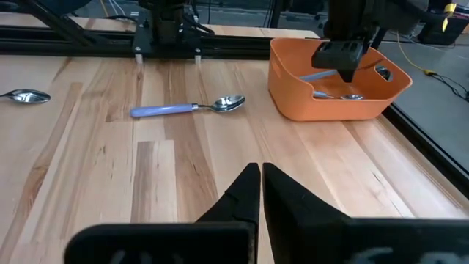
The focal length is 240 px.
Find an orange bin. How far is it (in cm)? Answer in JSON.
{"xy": [292, 50], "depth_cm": 40.9}
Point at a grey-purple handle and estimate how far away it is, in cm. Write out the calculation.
Location: (147, 111)
Endpoints: (130, 113), (197, 105)
Apparent size = √((197 - 130)² + (113 - 105)²) = 67 px
Real size ≈ 9.3 cm
Distance from the camera = focal length × real size / apparent size = 240 × 9.3 / 67 = 33.3 cm
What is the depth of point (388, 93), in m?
0.388
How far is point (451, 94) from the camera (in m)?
2.433
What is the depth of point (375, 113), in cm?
37.9
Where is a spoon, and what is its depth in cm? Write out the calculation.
Location: (227, 103)
Endpoints: (131, 115), (244, 101)
Apparent size = √((244 - 131)² + (115 - 101)²) = 114 px
Real size ≈ 16.4 cm
Distance from the camera = focal length × real size / apparent size = 240 × 16.4 / 114 = 34.5 cm
